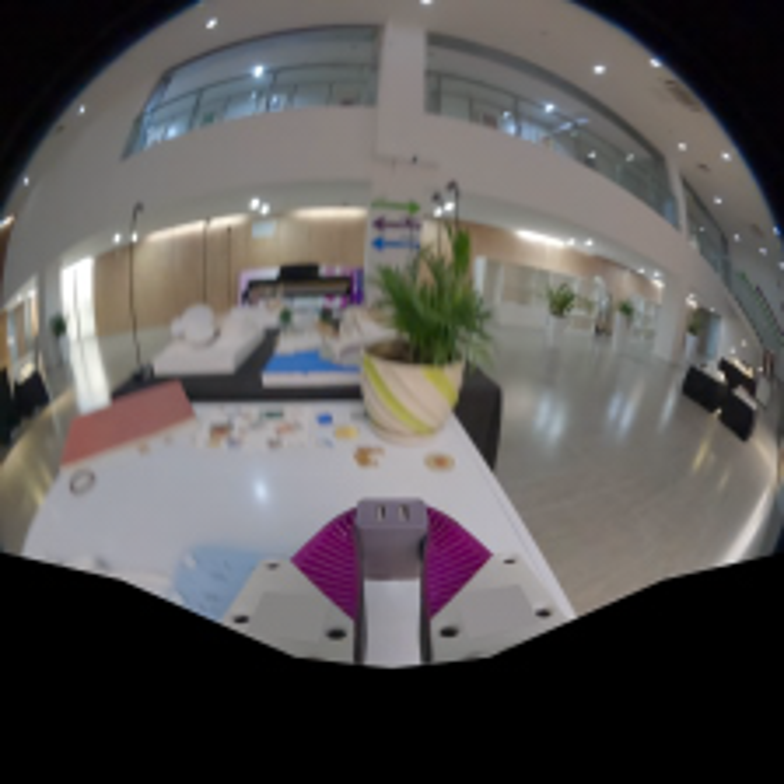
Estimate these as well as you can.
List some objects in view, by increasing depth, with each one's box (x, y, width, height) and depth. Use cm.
- light blue mat: [172, 546, 90, 74]; 20.9 cm
- potted green plant: [360, 220, 130, 224]; 45.1 cm
- potted green plant: [546, 284, 32, 59]; 423.3 cm
- potted green plant: [612, 298, 22, 42]; 466.6 cm

